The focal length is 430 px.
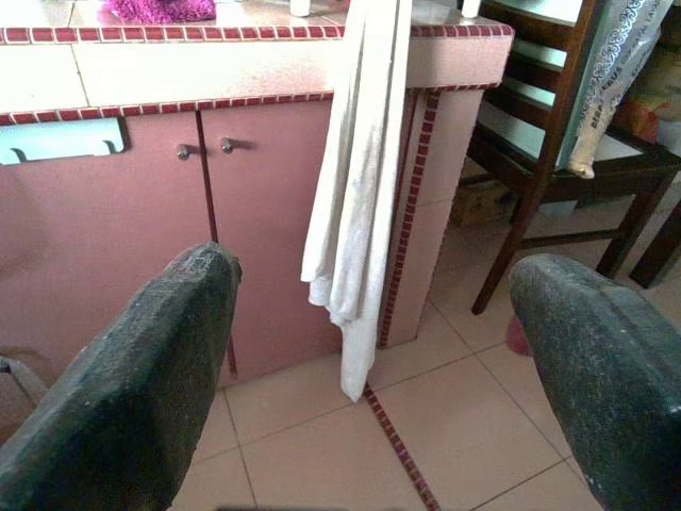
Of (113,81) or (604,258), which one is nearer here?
(113,81)

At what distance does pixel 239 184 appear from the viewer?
64.9 cm

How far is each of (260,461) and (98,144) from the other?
66.1cm

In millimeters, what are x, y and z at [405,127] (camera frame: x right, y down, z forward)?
(108, -193, 681)

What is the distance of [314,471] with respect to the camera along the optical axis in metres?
0.84

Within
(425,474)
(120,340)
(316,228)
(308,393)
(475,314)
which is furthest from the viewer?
(475,314)

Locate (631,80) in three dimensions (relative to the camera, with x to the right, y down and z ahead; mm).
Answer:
(615, -350, 888)

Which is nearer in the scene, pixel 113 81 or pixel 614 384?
pixel 614 384

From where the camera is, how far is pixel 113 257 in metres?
0.64

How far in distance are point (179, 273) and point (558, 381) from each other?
0.07 meters

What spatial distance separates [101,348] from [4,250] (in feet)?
2.14

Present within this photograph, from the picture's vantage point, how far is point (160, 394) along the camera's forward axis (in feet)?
0.20

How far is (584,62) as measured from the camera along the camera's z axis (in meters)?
0.74

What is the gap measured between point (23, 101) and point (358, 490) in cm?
81.2

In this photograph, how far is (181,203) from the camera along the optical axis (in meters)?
0.63

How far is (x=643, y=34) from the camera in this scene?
2.736 feet

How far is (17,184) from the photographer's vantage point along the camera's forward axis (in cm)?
52.7

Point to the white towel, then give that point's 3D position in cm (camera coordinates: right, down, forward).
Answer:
(356, 192), at (2.7, -8.1, 61.7)
